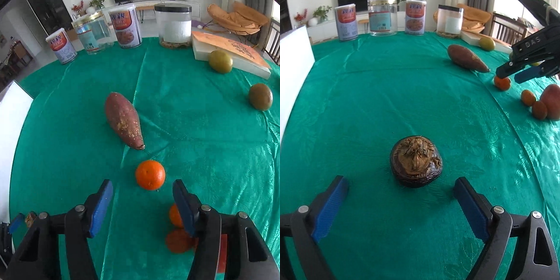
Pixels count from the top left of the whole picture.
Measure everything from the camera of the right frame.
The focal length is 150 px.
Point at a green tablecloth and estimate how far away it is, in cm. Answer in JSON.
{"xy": [377, 93], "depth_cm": 19.0}
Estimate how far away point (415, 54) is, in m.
0.279
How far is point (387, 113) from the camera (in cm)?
16.7
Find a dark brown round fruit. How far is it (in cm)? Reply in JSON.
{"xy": [415, 161], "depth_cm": 10.3}
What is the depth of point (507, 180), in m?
0.114
